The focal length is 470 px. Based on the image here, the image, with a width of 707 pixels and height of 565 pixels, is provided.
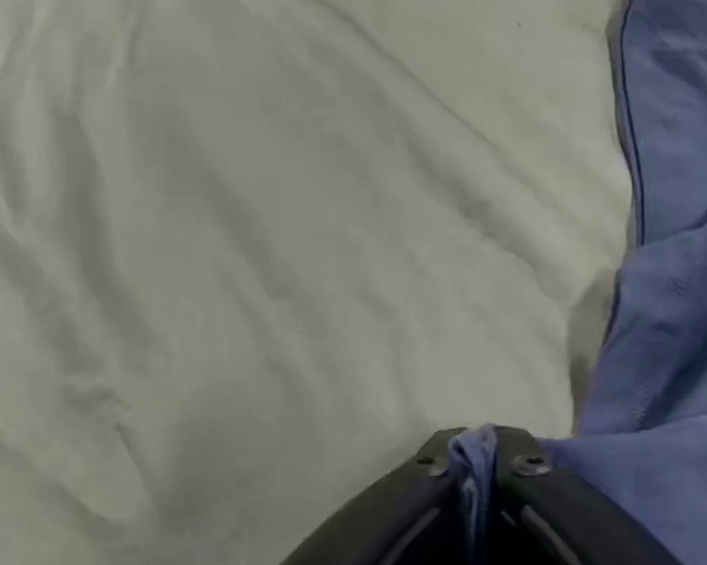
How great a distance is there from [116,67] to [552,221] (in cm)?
24.7

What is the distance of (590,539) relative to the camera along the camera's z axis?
63mm

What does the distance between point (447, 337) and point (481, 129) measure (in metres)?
0.09

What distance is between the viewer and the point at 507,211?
0.15m

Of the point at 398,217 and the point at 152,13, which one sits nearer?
the point at 398,217

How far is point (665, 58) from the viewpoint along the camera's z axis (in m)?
0.18

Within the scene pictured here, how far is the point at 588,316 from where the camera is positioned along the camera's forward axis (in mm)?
131

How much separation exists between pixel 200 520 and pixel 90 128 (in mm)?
189

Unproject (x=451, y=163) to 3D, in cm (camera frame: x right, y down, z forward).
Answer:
(3.5, -4.4, 16.7)

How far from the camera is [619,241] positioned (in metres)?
0.14

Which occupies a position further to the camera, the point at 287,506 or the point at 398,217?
the point at 398,217

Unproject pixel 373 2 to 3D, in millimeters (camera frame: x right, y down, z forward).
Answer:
(4, -156, 234)

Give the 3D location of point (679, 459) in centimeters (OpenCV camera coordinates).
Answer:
(8.2, 5.1, 9.8)

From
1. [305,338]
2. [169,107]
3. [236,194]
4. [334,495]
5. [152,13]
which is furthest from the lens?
[152,13]

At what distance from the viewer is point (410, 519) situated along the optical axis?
0.08m

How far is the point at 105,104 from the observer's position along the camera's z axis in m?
0.22

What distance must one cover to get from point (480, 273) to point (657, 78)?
0.14m

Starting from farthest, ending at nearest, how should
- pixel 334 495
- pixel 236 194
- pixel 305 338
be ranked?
1. pixel 236 194
2. pixel 305 338
3. pixel 334 495

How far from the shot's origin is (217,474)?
0.13 meters

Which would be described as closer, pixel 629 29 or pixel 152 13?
pixel 629 29

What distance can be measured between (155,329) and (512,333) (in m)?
0.11

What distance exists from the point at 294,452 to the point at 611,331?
0.10 metres

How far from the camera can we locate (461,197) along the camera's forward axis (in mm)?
159
